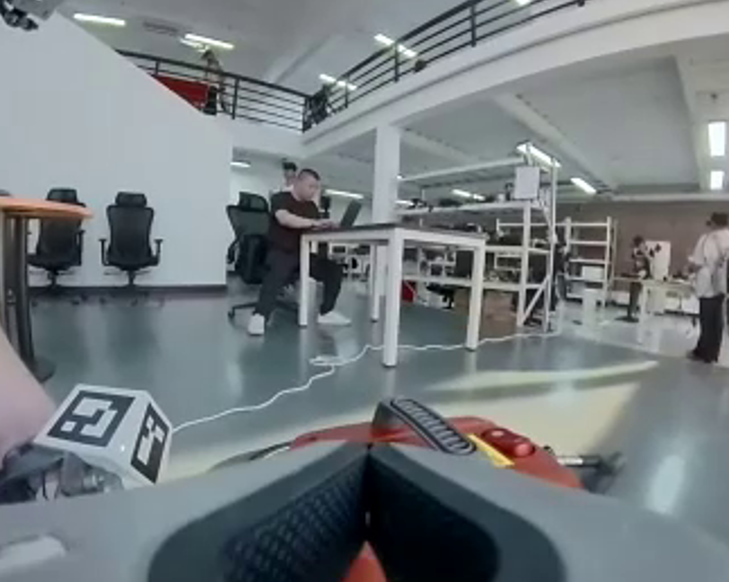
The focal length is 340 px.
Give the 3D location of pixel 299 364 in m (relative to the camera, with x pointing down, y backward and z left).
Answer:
(0.386, -1.762, 0.343)

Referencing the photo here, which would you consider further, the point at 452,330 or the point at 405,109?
the point at 405,109

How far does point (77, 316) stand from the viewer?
2279mm

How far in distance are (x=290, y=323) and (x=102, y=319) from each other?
1.50 metres

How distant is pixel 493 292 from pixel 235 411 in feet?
9.45

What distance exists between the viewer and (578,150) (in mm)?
4680

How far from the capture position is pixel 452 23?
11.768 ft

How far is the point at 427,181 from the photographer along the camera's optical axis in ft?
13.02

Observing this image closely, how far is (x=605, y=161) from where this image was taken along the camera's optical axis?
5.00m

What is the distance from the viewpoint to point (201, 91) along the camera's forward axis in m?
4.85

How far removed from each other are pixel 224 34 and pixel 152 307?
7013 mm

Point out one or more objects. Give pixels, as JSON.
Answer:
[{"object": "vacuum", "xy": [441, 445]}]

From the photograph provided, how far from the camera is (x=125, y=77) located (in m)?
3.00

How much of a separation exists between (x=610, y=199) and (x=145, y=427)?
8103 mm

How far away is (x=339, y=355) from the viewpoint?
1.95m

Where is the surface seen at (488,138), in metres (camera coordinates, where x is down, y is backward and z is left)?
(-2.387, -4.885, -1.952)

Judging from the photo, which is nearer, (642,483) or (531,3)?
(642,483)

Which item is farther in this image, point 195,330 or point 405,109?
point 405,109
